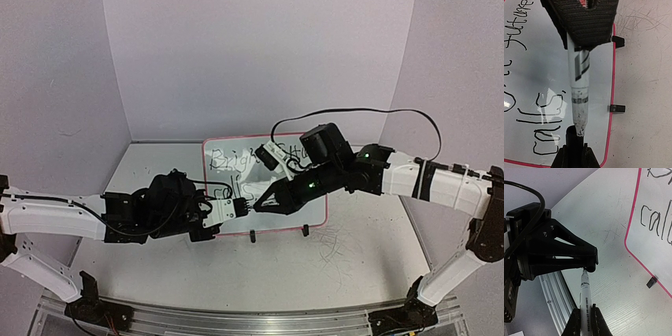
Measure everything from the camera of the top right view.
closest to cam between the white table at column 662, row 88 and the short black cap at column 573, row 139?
the short black cap

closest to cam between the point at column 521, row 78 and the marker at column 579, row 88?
the marker at column 579, row 88

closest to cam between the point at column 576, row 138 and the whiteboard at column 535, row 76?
the point at column 576, row 138

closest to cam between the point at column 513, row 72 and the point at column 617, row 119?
the point at column 513, row 72

